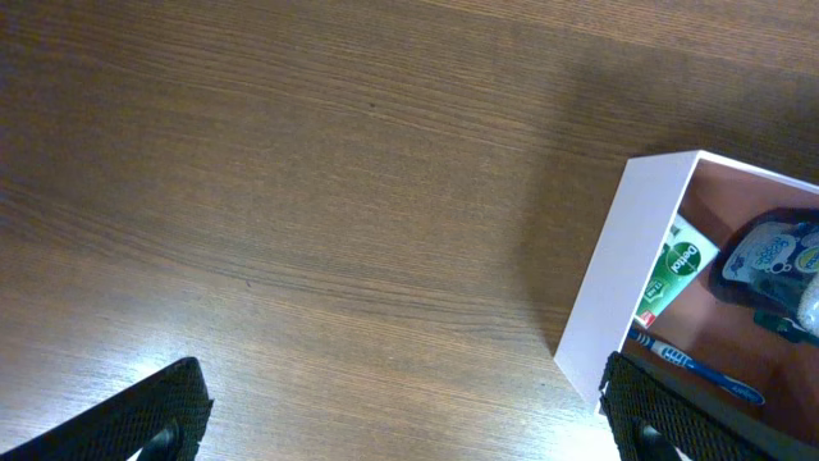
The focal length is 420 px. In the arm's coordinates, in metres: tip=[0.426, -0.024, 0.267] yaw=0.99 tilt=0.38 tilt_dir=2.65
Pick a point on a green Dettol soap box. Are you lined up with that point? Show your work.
Green Dettol soap box: at (689, 251)
Spot straight below the gripper: (422, 245)
Error right in the image ~ 0.216 m
Error up in the image ~ 0.001 m
Image right, in the arm's axes = (cos(yaw), sin(yaw)) = (cos(0.99), sin(0.99)) = (0.549, 0.836)
Image up, in the arm's axes = (-sin(yaw), cos(yaw)) = (-0.836, 0.549)
Move = error right * image right + error up * image up = 0.216 * (0.549, 0.836) + 0.001 * (-0.836, 0.549) = (0.118, 0.181) m
Target = tip + move = (0.426, -0.024) + (0.118, 0.181) = (0.544, 0.157) m
Distance to move = sqrt(0.118**2 + 0.181**2) = 0.216 m
Lined up (within 0.02 m)? 0.216 >= 0.02, so no
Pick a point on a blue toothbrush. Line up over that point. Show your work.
Blue toothbrush: at (663, 350)
Spot straight below the gripper: (422, 245)
Error right in the image ~ 0.215 m
Error up in the image ~ -0.090 m
Image right, in the arm's axes = (cos(yaw), sin(yaw)) = (cos(0.99), sin(0.99)) = (0.549, 0.836)
Image up, in the arm's axes = (-sin(yaw), cos(yaw)) = (-0.836, 0.549)
Move = error right * image right + error up * image up = 0.215 * (0.549, 0.836) + (-0.090) * (-0.836, 0.549) = (0.193, 0.130) m
Target = tip + move = (0.426, -0.024) + (0.193, 0.130) = (0.619, 0.106) m
Distance to move = sqrt(0.193**2 + 0.130**2) = 0.233 m
Lined up to begin with (within 0.02 m)? 0.233 >= 0.02, so no
